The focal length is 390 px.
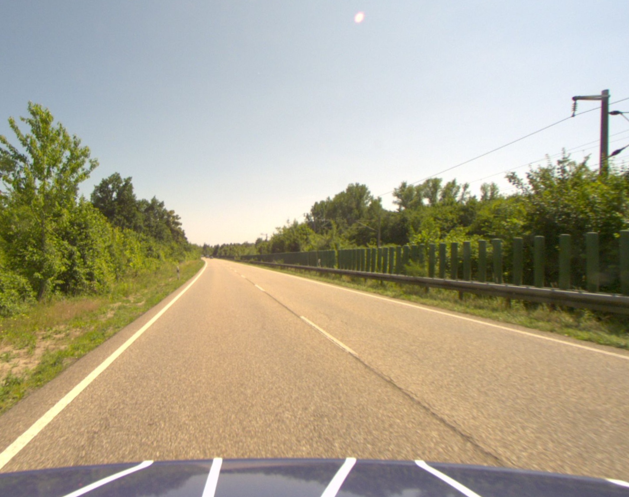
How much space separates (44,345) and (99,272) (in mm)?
8716

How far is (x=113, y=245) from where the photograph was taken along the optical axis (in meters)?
20.0

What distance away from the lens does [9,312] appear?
928 centimetres

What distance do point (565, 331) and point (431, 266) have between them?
5.99m

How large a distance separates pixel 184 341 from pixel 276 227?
60.1m

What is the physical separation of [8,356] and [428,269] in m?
13.3

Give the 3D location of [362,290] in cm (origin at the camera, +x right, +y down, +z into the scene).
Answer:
(186, 189, 1872)

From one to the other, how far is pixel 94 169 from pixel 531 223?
15.3 m

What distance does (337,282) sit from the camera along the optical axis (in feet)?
75.9

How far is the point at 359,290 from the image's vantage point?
18875 millimetres

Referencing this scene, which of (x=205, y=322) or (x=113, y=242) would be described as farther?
(x=113, y=242)

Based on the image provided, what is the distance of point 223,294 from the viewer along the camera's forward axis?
1683 cm

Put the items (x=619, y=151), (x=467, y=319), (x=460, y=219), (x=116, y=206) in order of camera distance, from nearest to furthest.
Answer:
1. (x=467, y=319)
2. (x=619, y=151)
3. (x=116, y=206)
4. (x=460, y=219)

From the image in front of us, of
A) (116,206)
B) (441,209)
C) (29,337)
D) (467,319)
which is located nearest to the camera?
(29,337)

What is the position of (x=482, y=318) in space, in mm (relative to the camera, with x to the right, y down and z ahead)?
(3837, 1727, 10840)

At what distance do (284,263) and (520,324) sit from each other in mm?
35458

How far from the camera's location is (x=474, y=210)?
3054 inches

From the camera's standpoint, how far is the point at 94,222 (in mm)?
16447

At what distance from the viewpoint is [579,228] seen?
13.7m

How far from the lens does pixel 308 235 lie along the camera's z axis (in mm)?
51148

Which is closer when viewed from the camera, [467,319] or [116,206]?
[467,319]

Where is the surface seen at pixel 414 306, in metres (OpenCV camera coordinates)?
(2.91, 1.87, 13.65)

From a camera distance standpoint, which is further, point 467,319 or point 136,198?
point 136,198
